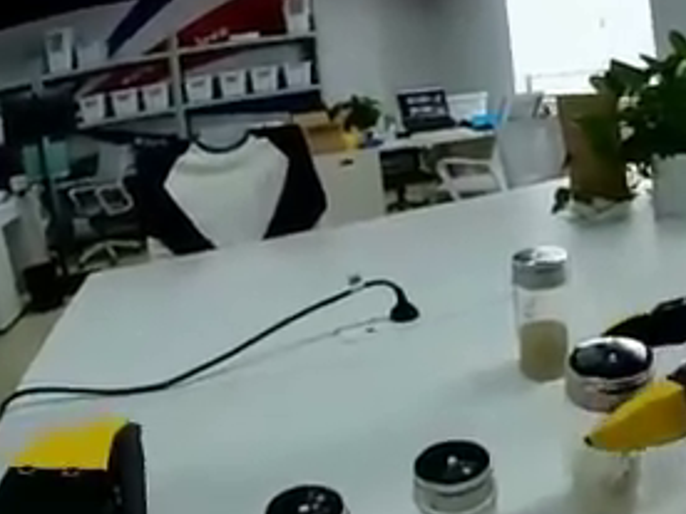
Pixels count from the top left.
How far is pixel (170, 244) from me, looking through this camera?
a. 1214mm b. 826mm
a
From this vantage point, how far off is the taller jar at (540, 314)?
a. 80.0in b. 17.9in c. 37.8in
b
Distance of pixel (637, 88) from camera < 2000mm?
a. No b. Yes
b
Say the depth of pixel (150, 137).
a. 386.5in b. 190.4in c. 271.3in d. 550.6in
b
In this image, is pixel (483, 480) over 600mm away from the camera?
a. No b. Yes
a
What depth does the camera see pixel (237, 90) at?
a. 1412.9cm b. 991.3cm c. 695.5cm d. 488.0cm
d
